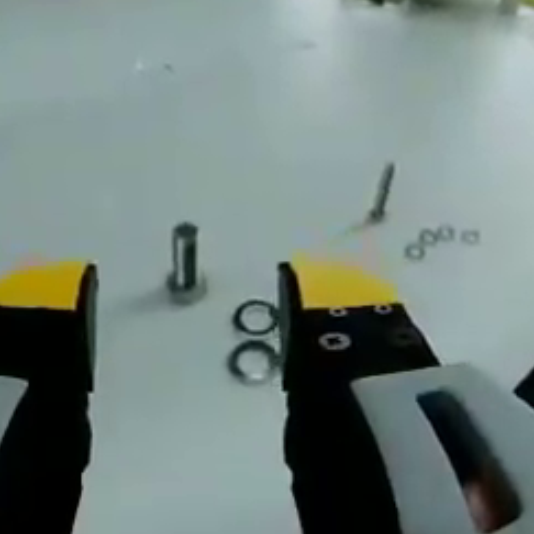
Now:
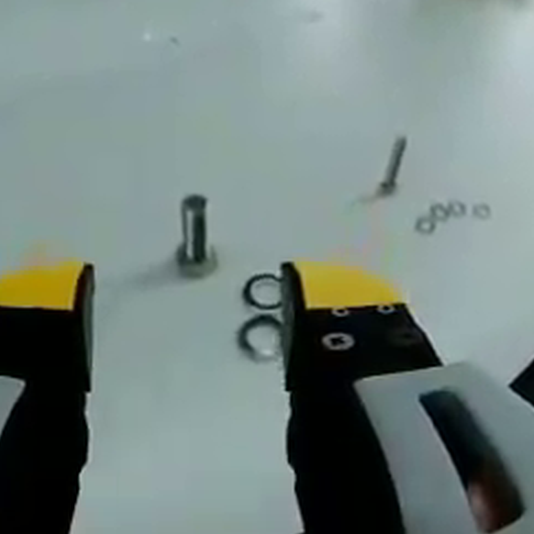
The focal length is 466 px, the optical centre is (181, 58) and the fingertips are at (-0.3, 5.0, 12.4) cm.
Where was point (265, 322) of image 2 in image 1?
[256, 347]
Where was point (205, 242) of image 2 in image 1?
[195, 269]
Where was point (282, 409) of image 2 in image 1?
[279, 411]
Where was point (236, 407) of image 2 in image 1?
[229, 427]
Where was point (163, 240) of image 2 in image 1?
[154, 268]
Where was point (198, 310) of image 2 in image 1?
[190, 336]
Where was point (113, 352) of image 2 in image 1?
[110, 369]
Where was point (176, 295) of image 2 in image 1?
[168, 321]
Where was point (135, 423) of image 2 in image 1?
[133, 440]
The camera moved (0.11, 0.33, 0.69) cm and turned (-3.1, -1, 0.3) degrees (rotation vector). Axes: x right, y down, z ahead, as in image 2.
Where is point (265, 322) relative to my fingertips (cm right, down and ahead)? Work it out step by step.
Same point in image 1: (256, 347)
Lens distortion: too large to triangulate
Estimated depth ≈ 28.3 cm
Right of the camera ≈ 5.9 cm
Down from the camera ≈ 18.3 cm
From the fingertips = (right, down, depth) - fingertips = (5.9, 18.3, 28.3) - (-0.3, 5.0, 12.4) = (6.2, 13.3, 15.9) cm
Between the fingers? no
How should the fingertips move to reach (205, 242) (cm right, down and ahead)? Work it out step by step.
Same point in image 1: (195, 269)
Lens distortion: too large to triangulate
Estimated depth ≈ 32.1 cm
Right of the camera ≈ 1.8 cm
Down from the camera ≈ 13.4 cm
From the fingertips = (right, down, depth) - fingertips = (1.8, 13.4, 32.1) - (-0.3, 5.0, 12.4) = (2.1, 8.4, 19.7) cm
Between the fingers? no
